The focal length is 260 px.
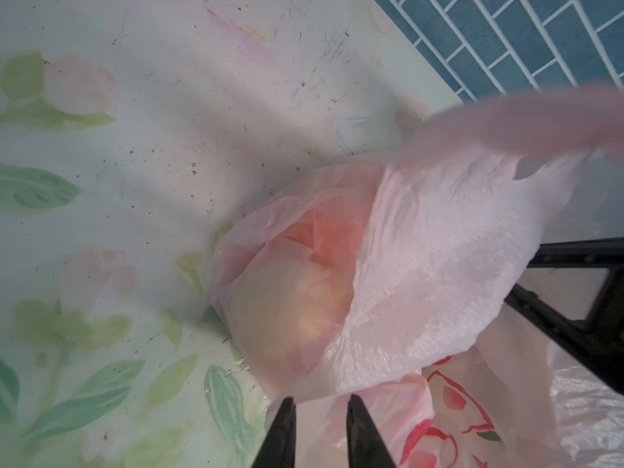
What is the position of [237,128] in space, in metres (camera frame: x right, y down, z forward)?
(-0.070, -0.092, 0.257)

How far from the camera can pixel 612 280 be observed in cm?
9.5

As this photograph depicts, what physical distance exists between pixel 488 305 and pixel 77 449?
22.9cm

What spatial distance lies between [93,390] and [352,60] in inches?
16.80

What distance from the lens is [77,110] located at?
7.80 inches

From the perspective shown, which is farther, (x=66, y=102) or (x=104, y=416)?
(x=66, y=102)

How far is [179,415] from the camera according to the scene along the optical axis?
0.562 feet

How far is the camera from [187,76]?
0.25 meters

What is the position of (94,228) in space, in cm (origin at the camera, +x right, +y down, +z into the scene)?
(-14.5, -0.3, 18.1)

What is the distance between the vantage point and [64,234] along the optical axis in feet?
0.57

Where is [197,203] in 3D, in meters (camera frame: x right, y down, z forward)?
(-0.092, -0.022, 0.218)

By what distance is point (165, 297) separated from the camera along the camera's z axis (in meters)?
0.19

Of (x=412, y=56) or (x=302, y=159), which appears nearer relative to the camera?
(x=302, y=159)

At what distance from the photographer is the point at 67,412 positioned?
14.8 cm

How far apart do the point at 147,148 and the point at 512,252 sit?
0.808ft

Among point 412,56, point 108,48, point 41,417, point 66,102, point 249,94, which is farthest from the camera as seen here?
point 412,56

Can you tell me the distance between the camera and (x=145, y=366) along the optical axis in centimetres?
17.1

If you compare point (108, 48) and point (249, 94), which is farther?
point (249, 94)

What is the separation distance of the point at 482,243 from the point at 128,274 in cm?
21.2

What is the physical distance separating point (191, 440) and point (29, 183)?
0.18 meters

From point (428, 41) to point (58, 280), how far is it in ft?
2.02

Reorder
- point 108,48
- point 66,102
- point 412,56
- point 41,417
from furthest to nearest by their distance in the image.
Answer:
1. point 412,56
2. point 108,48
3. point 66,102
4. point 41,417

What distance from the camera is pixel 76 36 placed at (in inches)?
8.39
